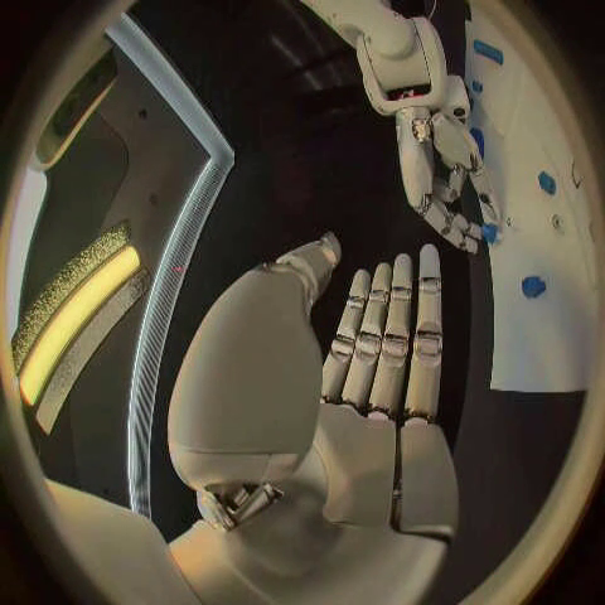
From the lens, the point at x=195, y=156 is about 115.6 centimeters away.
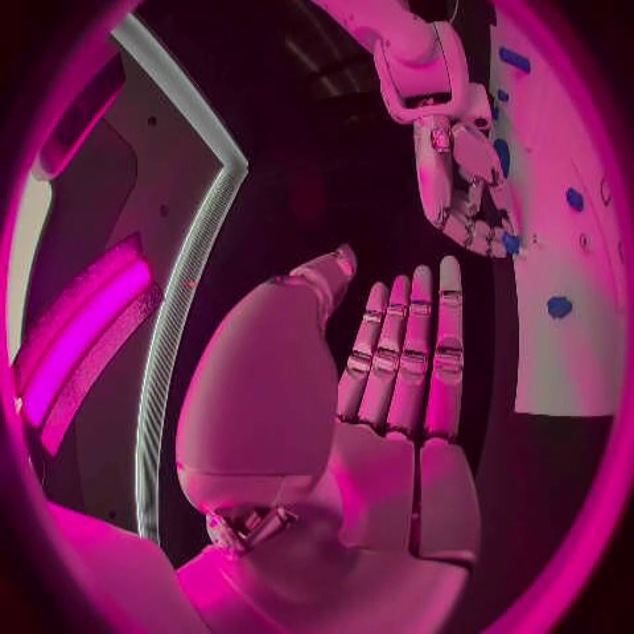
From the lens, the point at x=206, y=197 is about 119.5 centimeters away.
